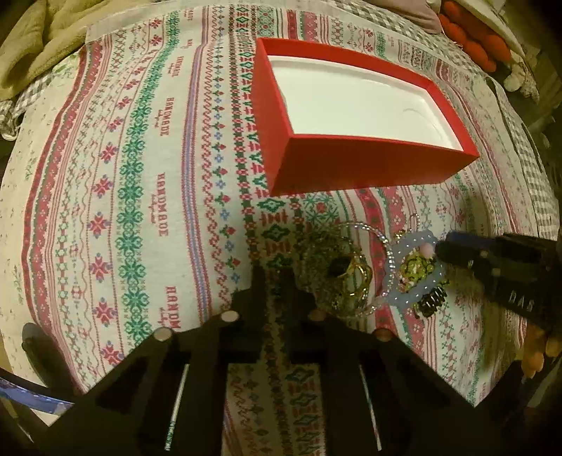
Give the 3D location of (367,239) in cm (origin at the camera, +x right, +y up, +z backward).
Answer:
(6.3, -1.2, -13.3)

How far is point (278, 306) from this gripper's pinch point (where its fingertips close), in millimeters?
21

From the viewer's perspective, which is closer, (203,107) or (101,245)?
(101,245)

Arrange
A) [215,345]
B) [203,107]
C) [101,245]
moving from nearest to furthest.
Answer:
[215,345]
[101,245]
[203,107]

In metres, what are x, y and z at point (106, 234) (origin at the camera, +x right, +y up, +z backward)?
(-0.106, -0.008, -0.109)

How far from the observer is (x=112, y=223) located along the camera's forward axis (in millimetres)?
111

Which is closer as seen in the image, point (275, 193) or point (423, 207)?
point (275, 193)

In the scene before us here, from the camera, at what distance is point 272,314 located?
0.11m

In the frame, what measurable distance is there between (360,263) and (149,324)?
13.5 cm

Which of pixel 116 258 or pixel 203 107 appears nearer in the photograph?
pixel 116 258

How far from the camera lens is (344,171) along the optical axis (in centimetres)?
11.5

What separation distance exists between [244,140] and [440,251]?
16.2cm

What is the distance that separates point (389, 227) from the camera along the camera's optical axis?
13.9 centimetres

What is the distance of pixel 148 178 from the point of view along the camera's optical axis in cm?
12.2

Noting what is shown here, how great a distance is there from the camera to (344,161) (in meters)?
0.10

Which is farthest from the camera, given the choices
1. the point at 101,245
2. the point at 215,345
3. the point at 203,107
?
the point at 203,107

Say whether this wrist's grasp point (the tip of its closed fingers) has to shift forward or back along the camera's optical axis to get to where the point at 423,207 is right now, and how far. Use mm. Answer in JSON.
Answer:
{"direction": "forward", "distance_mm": 22}

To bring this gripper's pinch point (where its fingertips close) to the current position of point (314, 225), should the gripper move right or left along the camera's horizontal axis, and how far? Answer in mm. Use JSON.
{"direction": "right", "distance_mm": 26}

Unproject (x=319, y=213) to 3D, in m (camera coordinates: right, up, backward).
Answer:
(0.029, 0.005, -0.132)

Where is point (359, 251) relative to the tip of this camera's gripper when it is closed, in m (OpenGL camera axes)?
(0.056, 0.015, 0.000)

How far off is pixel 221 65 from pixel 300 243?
0.17m

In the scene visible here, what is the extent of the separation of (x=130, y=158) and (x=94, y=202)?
0.133ft

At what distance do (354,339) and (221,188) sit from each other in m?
0.10

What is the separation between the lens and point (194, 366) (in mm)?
52

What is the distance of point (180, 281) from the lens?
0.11 metres

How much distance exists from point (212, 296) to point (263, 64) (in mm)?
136

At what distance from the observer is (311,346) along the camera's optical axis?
0.06m
